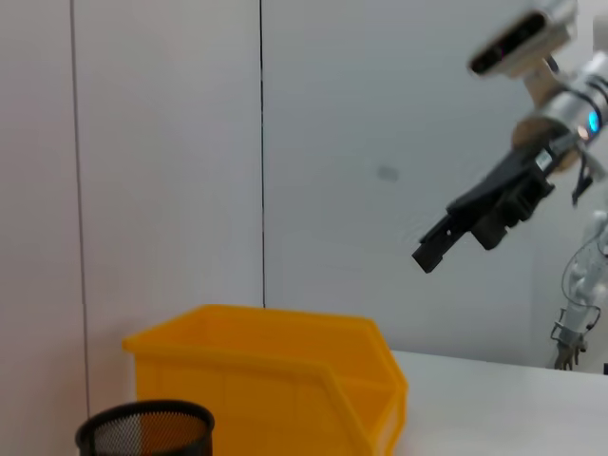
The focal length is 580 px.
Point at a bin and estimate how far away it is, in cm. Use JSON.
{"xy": [275, 381], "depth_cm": 44.2}
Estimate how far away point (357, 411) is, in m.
0.540
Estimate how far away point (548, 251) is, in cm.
210.5
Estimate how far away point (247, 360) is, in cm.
44.7
